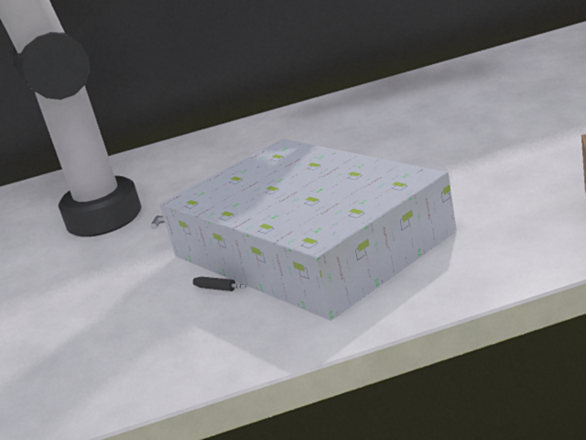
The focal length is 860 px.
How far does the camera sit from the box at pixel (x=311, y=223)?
689 millimetres
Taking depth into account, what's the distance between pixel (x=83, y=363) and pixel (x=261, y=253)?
166 millimetres
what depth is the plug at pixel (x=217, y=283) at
736 millimetres
